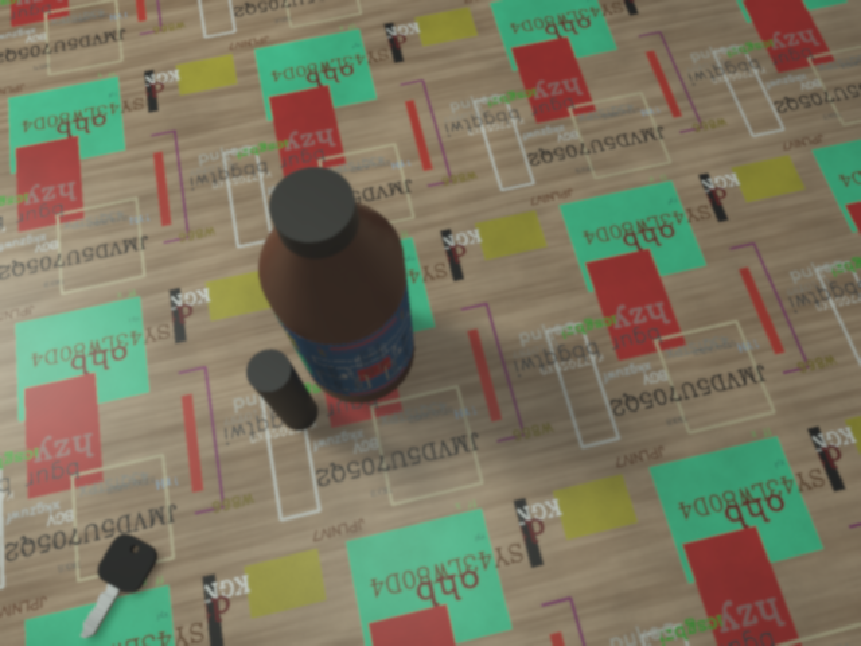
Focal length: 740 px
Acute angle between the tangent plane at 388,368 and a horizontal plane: 90°
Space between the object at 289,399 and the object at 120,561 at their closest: 8.6 cm
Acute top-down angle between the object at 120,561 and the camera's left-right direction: 64°
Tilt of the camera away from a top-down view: 21°
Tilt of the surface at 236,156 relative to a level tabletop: 0°
